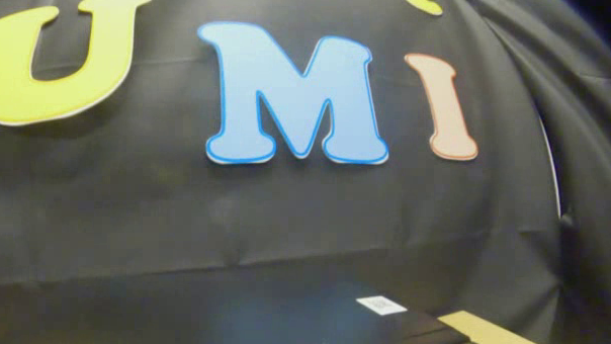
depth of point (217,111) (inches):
20.8
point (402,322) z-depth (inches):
8.6
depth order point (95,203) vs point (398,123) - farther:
point (398,123)
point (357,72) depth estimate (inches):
26.6
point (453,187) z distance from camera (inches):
29.0
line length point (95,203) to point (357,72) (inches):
23.2
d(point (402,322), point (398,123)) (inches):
21.5
